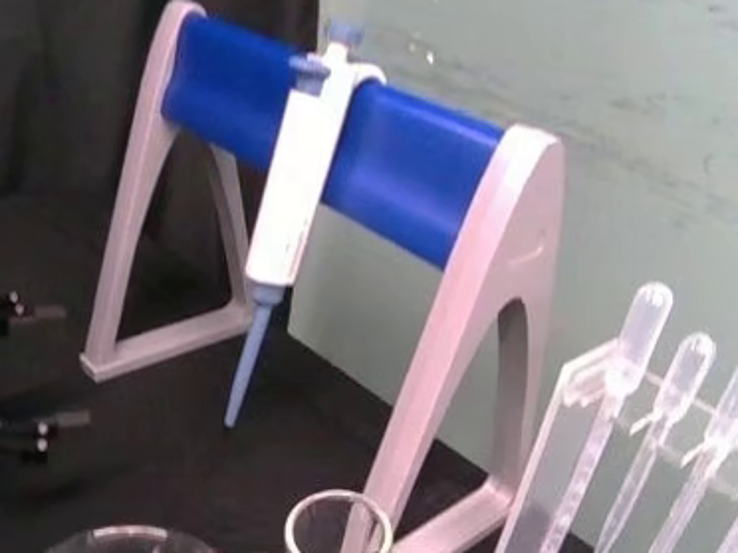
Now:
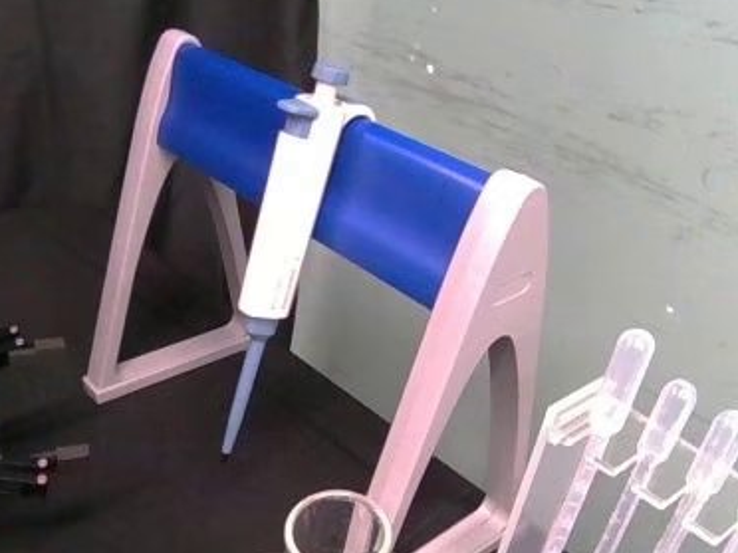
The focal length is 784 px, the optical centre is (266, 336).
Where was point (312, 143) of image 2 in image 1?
[324, 102]
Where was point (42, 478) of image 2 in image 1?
[42, 444]
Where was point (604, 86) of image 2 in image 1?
[605, 72]
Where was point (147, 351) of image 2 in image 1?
[146, 331]
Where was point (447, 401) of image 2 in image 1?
[459, 363]
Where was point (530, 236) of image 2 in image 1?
[545, 194]
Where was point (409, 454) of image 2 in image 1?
[419, 419]
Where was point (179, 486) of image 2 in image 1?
[179, 463]
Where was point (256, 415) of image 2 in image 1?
[256, 395]
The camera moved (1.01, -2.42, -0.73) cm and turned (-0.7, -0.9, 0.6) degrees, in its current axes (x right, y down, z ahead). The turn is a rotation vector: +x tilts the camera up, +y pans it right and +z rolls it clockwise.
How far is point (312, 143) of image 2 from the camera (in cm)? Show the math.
Match in image 1: (324, 102)
Lens distortion: small
Corrected for the turn = (324, 102) rotated by (0.7, 0.9, -0.6) degrees = (334, 91)
Parallax in y = 91 − 143 = -52 px
Pixels from centre = 91 − 336 = -245 px
Depth = (focal length × move down − pixels from centre × move ahead) / parallax = (784 × (-2.42) − (-245) × (-0.73)) / (-52) = (-1897.28 − 178.85) / (-52) = -2076.13 / (-52) = 39.9 cm
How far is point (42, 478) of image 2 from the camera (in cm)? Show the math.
Match in image 1: (42, 444)
Lens distortion: small
Corrected for the turn = (42, 444) rotated by (0.7, 0.9, -0.6) degrees = (57, 436)
Parallax in y = 436 − 478 = -42 px
Pixels from centre = 436 − 336 = 100 px
Depth = (focal length × move down − pixels from centre × move ahead) / parallax = (784 × (-2.42) − 100 × (-0.73)) / (-42) = (-1897.28 − (-73)) / (-42) = -1824.28 / (-42) = 43.4 cm
